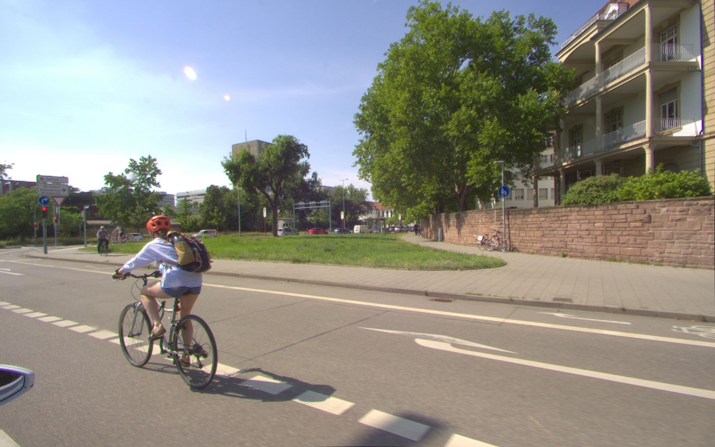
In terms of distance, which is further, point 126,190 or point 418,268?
point 126,190

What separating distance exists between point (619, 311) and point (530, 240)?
1165 centimetres

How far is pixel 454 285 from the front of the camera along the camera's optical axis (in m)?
9.78

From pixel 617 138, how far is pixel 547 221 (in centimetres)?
1773

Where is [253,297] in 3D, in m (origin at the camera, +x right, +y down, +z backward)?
(-2.52, 1.54, -8.78)

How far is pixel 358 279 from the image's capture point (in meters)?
11.0

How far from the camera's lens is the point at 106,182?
64.9 metres

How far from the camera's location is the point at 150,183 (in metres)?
68.7

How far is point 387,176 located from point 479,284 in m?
25.3

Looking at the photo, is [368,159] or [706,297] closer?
[706,297]

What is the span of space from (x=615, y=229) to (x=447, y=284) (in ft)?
28.4

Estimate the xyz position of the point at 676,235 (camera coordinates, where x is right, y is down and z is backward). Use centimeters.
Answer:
(1078, 17, -1237)

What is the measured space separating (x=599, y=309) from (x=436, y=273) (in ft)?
16.7

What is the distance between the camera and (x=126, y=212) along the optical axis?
6365 centimetres

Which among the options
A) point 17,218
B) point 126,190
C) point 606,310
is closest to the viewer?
point 606,310

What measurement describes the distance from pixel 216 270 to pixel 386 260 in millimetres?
10232

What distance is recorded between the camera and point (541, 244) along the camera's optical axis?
57.0 ft

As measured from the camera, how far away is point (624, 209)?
540 inches

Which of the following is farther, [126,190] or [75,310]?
[126,190]

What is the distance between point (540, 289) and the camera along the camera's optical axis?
8995mm

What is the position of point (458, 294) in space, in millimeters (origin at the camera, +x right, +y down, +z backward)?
(2393, 1456, -8693)

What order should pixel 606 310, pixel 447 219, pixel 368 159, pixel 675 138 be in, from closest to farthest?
pixel 606 310
pixel 675 138
pixel 447 219
pixel 368 159

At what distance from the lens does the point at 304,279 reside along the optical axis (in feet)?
36.9
